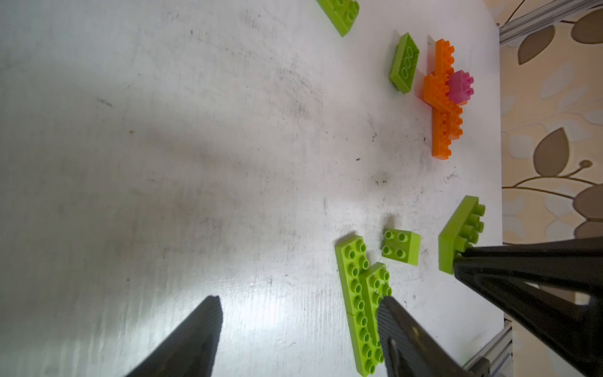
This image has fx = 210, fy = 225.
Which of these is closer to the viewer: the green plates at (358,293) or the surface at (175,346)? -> the surface at (175,346)
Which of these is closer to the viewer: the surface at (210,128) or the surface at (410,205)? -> the surface at (210,128)
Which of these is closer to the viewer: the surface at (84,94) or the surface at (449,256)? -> the surface at (84,94)
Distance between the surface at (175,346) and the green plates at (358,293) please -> 17.0 cm
